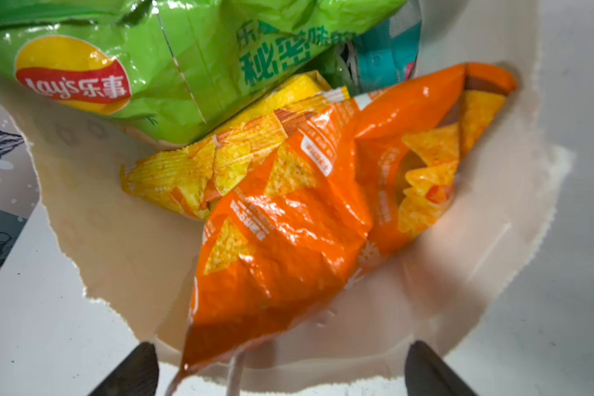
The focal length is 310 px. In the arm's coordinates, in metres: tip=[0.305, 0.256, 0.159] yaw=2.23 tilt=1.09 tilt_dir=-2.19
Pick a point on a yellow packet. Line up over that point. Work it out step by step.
Yellow packet: pixel (205, 167)
Spot straight below the gripper: (387, 371)
Gap right in the image ≈ -0.034 m
Gap up in the image ≈ 0.071 m
Image right, in the arm's axes = (cos(yaw), sin(yaw)) = (cos(2.23), sin(2.23)) = (-0.612, 0.790)
Image up, in the arm's axes = (-sin(yaw), cos(yaw)) = (-0.790, -0.612)
Move = gap right × image right + gap up × image up = -0.034 × (-0.612, 0.790) + 0.071 × (-0.790, -0.612) = (-0.035, -0.070) m
New position = tip + move = (0.305, 0.256) + (-0.035, -0.070) = (0.270, 0.186) m
Distance to move = √((-0.035)² + (-0.070)²) = 0.078 m
Lined up to begin with (within 0.02 m)? 0.078 ≥ 0.02, so no
